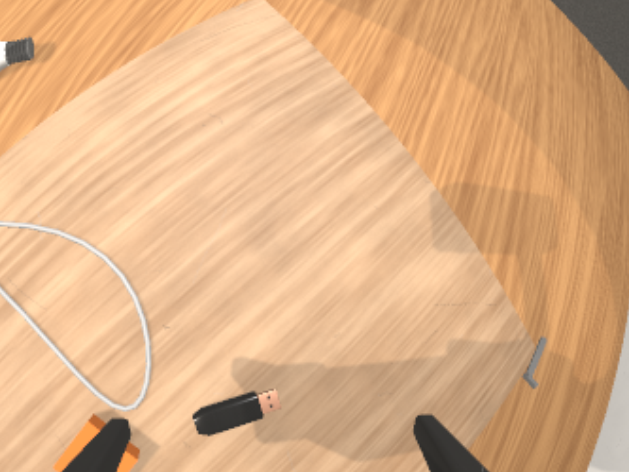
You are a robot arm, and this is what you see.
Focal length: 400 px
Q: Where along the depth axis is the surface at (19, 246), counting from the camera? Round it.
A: 19 centimeters
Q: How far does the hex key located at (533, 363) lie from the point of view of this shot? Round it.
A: 30 centimeters
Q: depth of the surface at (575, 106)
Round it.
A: 42 centimeters
